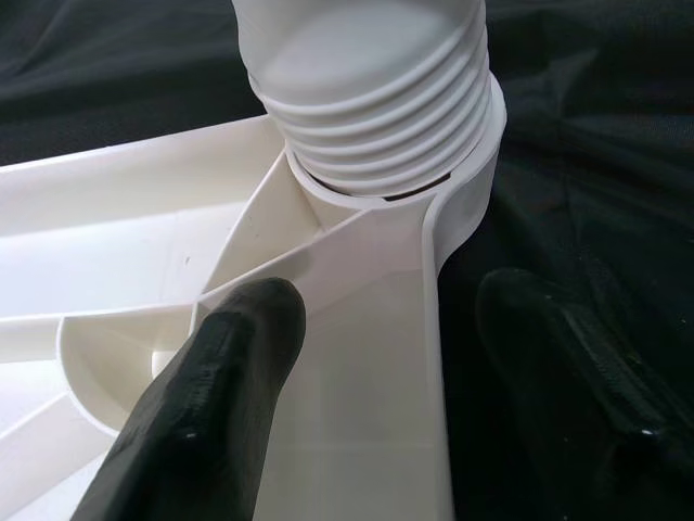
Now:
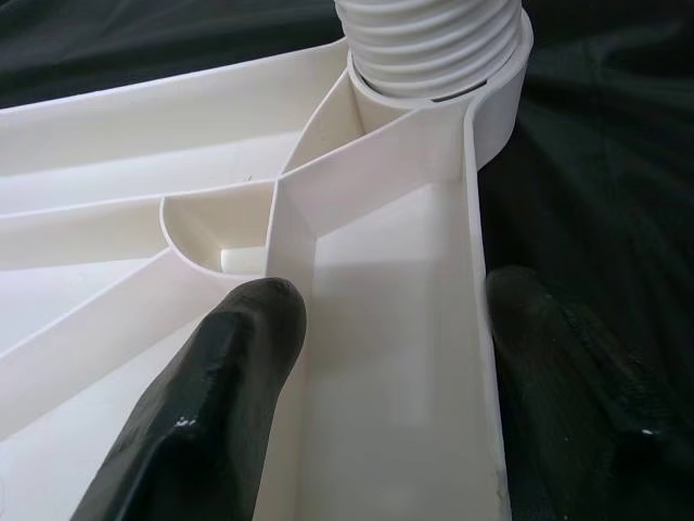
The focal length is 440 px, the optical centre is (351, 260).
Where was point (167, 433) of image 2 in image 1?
on the gripper
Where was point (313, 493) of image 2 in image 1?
out of view
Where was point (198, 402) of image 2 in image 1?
on the gripper
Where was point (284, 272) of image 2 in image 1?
hidden
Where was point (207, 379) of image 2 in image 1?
on the gripper
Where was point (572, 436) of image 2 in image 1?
on the gripper
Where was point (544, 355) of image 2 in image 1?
on the gripper
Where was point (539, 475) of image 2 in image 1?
on the gripper
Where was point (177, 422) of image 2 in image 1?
on the gripper
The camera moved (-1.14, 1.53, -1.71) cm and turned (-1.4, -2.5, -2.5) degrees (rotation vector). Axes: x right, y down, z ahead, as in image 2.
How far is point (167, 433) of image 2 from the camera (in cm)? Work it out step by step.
Same point in image 1: it moves with the camera, so can't triangulate
Estimated depth ≈ 5.5 cm
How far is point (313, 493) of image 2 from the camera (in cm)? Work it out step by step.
Same point in image 1: out of view, so can't triangulate
Estimated depth ≈ 9.6 cm
